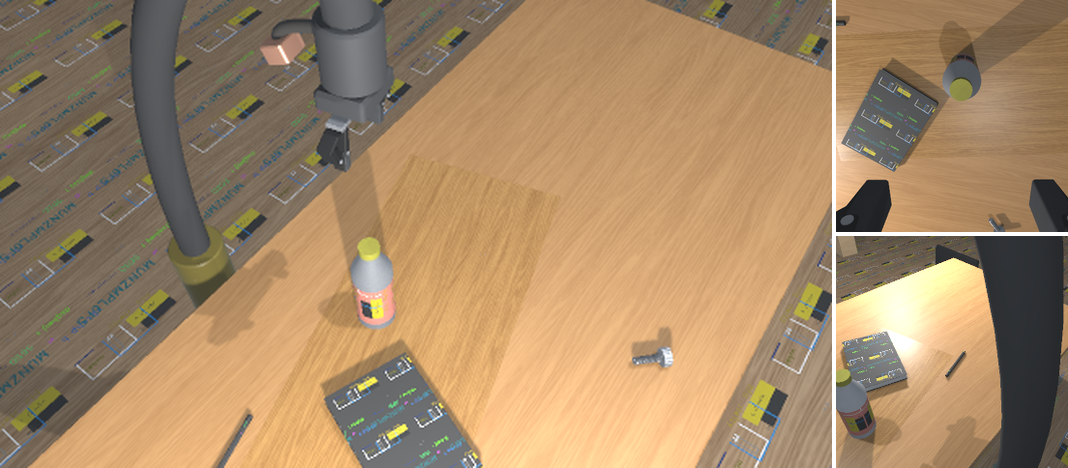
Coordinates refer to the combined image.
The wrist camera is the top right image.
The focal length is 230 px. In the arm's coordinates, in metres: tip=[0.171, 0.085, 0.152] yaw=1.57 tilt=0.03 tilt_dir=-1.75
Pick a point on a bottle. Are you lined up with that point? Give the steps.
Bottle: pixel (963, 72)
Spot straight below the gripper: (963, 91)
Gap right in the image ~ -0.001 m
Gap up in the image ~ 0.021 m
Image right, in the arm's axes = (cos(yaw), sin(yaw)) = (cos(1.57), sin(1.57)) = (0.001, 1.000)
Image up, in the arm's axes = (-sin(yaw), cos(yaw)) = (-1.000, 0.001)
Move = gap right * image right + gap up * image up = -0.001 * (0.001, 1.000) + 0.021 * (-1.000, 0.001) = (-0.021, -0.001) m
New position = tip + move = (0.171, 0.085) + (-0.021, -0.001) = (0.150, 0.084) m
Length of the move = sqrt((-0.021)**2 + (-0.001)**2) = 0.021 m
Lined up (within 0.02 m)? 0.021 >= 0.02, so no
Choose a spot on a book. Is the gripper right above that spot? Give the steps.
Book: pixel (888, 120)
Spot straight below the gripper: (963, 91)
Gap right in the image ~ -0.161 m
Gap up in the image ~ -0.106 m
Image right, in the arm's axes = (cos(yaw), sin(yaw)) = (cos(1.57), sin(1.57)) = (0.001, 1.000)
Image up, in the arm's axes = (-sin(yaw), cos(yaw)) = (-1.000, 0.001)
Move = gap right * image right + gap up * image up = -0.161 * (0.001, 1.000) + (-0.106) * (-1.000, 0.001) = (0.106, -0.161) m
New position = tip + move = (0.171, 0.085) + (0.106, -0.161) = (0.277, -0.076) m
Length of the move = sqrt(0.106**2 + (-0.161)**2) = 0.193 m
Lined up (within 0.02 m)? 0.193 >= 0.02, so no
